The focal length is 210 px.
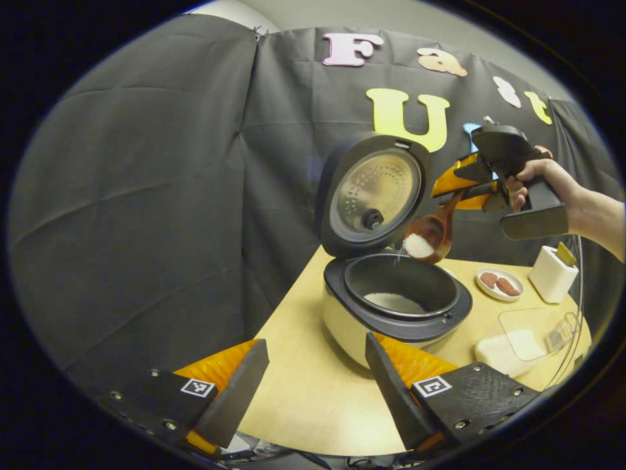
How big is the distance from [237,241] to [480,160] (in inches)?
32.06

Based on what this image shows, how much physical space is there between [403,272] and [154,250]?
0.693m

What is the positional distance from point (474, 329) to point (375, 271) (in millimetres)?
333

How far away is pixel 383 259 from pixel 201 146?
2.296 ft

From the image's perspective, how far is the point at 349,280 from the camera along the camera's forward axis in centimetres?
35.9

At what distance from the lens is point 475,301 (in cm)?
45.9

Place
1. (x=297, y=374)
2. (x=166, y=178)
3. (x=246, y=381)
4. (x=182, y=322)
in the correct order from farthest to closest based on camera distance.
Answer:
(x=182, y=322), (x=166, y=178), (x=297, y=374), (x=246, y=381)

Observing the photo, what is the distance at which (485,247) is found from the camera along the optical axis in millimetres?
706

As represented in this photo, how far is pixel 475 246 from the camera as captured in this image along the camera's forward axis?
71.9 centimetres

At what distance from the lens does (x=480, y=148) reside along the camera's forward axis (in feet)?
0.542

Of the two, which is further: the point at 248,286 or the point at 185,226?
the point at 248,286

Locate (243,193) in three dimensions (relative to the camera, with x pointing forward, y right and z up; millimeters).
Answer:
(820, -290, 197)

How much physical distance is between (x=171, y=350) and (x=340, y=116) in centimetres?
118.4

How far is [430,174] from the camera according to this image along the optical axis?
36.2 cm

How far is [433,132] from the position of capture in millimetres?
621

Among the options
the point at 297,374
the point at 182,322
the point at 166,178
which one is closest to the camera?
the point at 297,374

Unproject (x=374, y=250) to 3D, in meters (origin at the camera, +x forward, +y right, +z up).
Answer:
(0.431, 0.132, -0.037)

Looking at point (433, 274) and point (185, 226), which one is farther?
point (185, 226)

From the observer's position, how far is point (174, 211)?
1.817ft

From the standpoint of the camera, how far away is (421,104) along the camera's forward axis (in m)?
0.592

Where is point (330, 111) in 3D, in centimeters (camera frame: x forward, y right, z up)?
(68.3, 6.7, 55.3)

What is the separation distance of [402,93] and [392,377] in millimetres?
955

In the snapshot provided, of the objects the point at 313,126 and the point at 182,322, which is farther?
the point at 313,126
